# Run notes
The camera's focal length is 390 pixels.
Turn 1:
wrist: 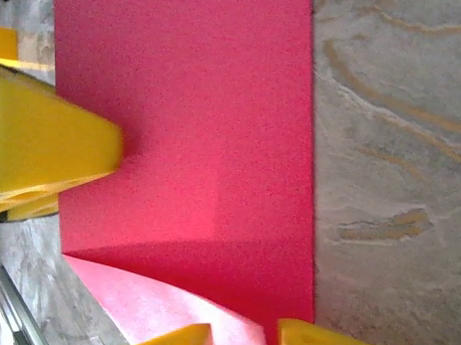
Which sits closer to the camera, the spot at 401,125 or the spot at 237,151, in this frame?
The spot at 401,125
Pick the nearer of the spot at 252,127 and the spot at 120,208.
The spot at 252,127
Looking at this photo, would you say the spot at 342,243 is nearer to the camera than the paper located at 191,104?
Yes
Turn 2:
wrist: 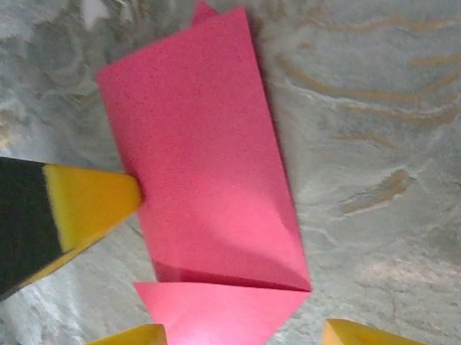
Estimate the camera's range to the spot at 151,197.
0.176 m
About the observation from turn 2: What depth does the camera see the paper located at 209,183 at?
0.151 m
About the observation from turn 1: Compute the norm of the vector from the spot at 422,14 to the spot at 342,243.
0.057 m
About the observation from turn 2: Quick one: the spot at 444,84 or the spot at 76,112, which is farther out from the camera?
The spot at 76,112
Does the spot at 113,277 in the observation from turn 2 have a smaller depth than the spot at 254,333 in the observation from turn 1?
No
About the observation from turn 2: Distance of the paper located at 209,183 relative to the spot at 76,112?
0.110 m
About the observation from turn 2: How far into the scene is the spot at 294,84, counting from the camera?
0.117 m
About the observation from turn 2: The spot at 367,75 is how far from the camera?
0.101 m
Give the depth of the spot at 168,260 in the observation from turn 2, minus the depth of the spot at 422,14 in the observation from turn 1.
0.099 m
